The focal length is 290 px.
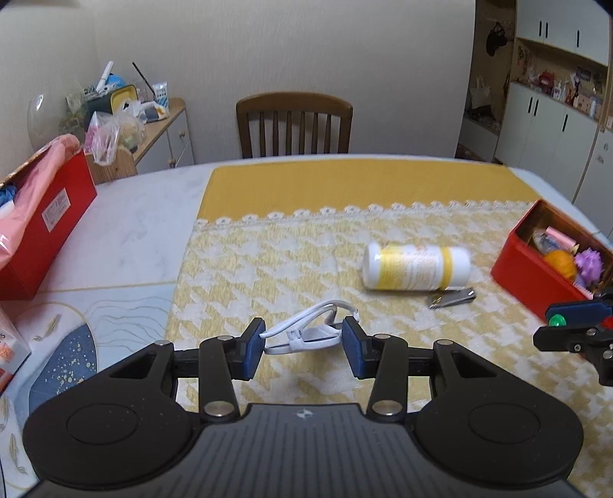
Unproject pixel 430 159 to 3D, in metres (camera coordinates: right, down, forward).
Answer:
(0.262, -0.199, 0.534)

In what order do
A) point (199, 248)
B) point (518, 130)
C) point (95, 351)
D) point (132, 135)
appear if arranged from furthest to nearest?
point (518, 130)
point (132, 135)
point (199, 248)
point (95, 351)

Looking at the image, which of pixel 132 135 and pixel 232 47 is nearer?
pixel 132 135

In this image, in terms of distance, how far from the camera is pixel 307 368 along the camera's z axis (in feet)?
0.713

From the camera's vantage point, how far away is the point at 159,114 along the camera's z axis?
2.479 feet

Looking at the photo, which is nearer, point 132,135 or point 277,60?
point 132,135

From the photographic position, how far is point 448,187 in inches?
17.60

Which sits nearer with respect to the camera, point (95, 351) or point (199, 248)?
point (95, 351)

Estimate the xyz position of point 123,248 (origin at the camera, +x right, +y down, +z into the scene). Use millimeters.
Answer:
(-243, -9, 332)

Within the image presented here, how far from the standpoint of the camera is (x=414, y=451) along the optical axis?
0.149 feet

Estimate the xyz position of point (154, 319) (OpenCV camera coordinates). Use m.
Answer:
(-0.148, 0.063, 0.252)

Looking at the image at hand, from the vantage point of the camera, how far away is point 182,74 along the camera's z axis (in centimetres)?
85.5

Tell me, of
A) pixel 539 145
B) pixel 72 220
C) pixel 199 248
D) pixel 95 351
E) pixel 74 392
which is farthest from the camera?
pixel 539 145

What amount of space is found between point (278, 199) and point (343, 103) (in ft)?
2.234

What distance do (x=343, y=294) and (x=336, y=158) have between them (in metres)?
0.329

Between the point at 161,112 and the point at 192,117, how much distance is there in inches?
9.41

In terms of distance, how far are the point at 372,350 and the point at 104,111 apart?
88.7cm

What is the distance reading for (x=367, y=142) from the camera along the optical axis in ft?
3.893

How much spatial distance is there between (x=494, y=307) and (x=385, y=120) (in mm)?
1096

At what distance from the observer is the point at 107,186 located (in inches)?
18.70

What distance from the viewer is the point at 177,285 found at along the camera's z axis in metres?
0.283

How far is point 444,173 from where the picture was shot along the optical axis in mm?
492

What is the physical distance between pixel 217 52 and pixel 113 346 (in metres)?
1.042
